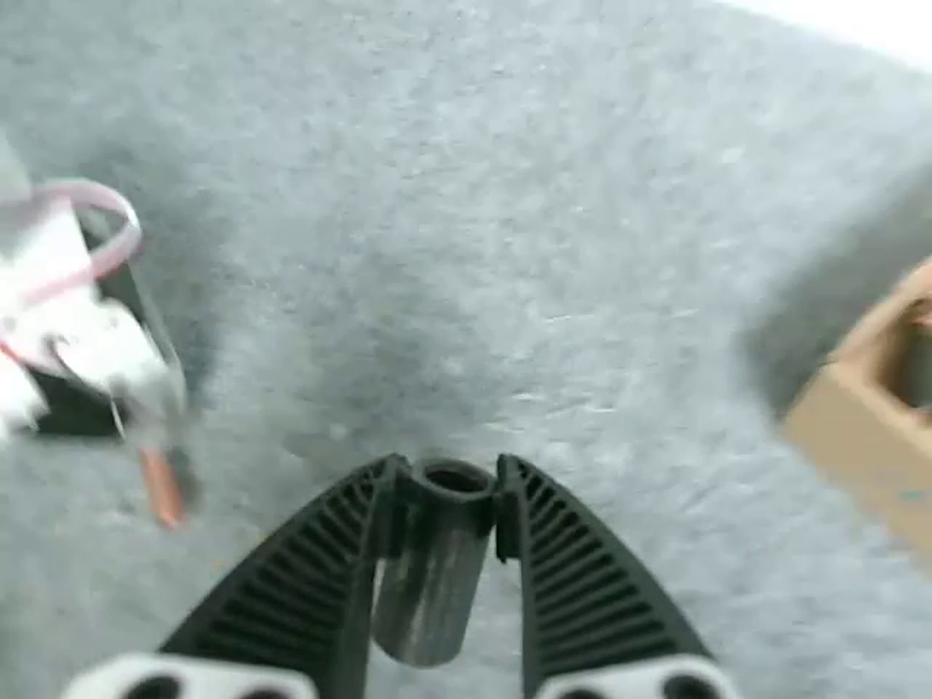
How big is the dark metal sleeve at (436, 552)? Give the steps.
Actual size ≈ 3.9 cm
Endpoints: (415, 666), (454, 460)
Size in pixels = sqrt((454 - 415)^2 + (666 - 460)^2) = 210 px
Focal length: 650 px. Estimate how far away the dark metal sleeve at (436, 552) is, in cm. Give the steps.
Depth = focal length * actual size / size in pixels = 650 * 3.9 / 210 = 12.1 cm
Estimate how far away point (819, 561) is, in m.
0.230
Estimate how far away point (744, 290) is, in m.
0.289
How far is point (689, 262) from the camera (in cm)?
29.8
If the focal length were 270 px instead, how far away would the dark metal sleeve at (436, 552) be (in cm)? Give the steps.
Depth = focal length * actual size / size in pixels = 270 * 3.9 / 210 = 5.0 cm
